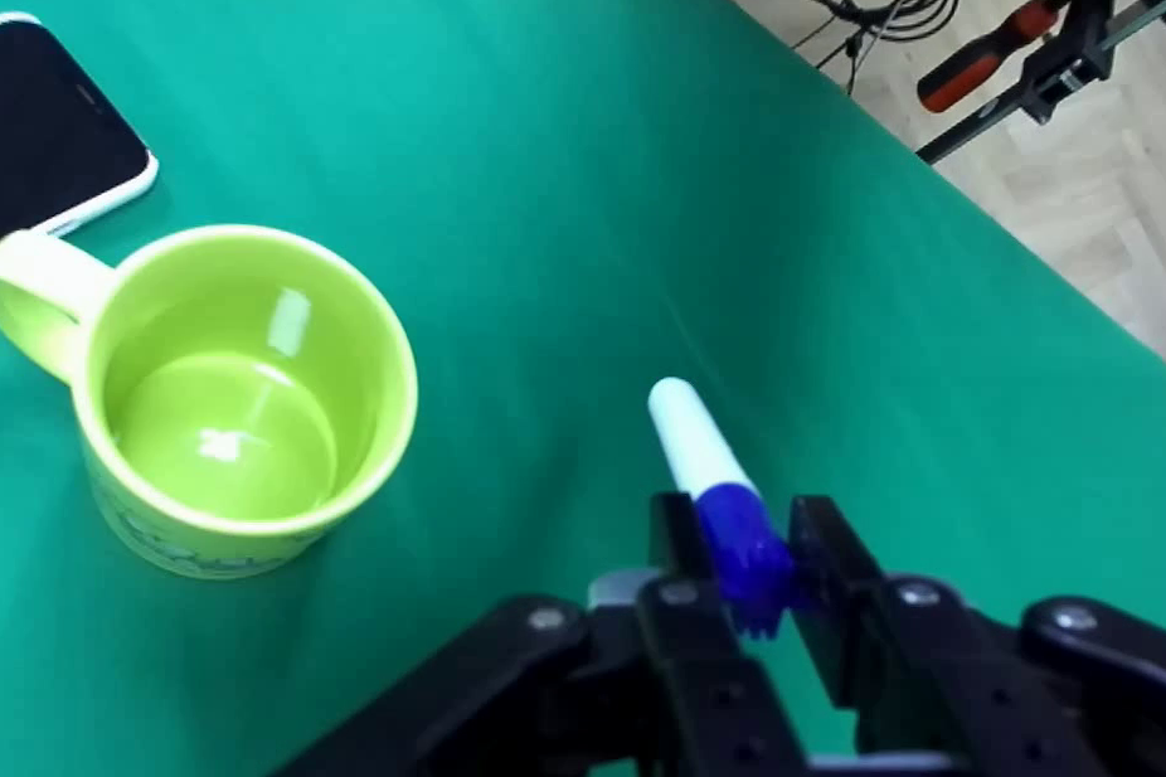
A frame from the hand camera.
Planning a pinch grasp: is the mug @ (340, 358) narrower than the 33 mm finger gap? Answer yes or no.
no
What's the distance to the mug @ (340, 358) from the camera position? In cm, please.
29.3 cm
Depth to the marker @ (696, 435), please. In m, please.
0.204 m
